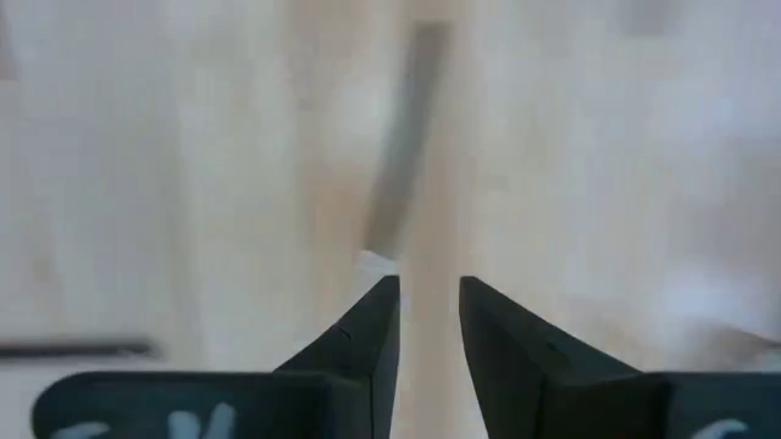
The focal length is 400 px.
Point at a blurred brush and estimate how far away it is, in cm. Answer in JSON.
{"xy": [403, 160], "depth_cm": 17.9}
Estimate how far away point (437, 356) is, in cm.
20.4
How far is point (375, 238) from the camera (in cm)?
18.1
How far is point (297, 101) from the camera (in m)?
0.16
